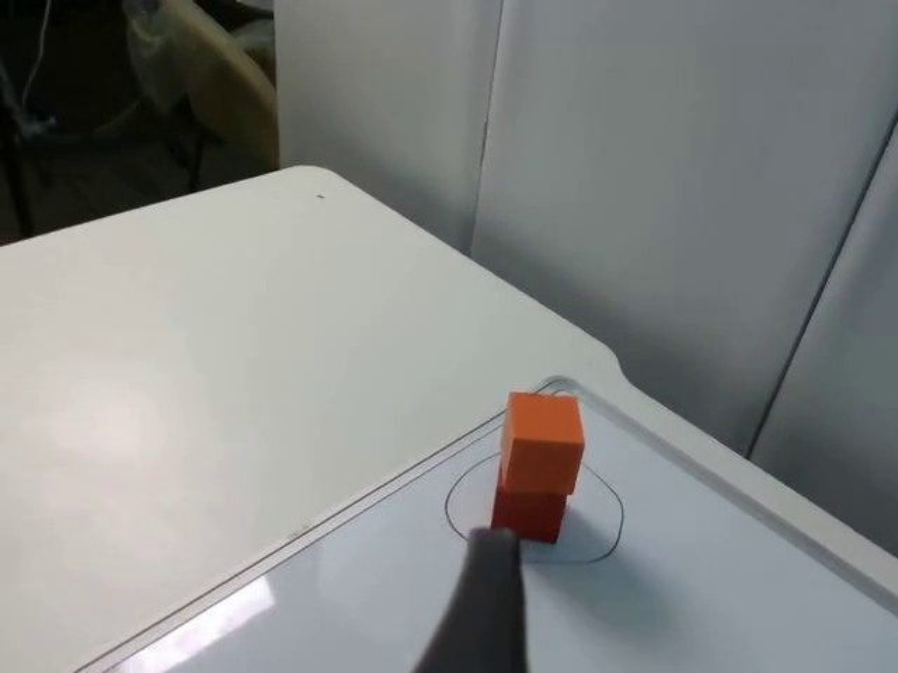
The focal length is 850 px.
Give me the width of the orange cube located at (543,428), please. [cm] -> 5.4
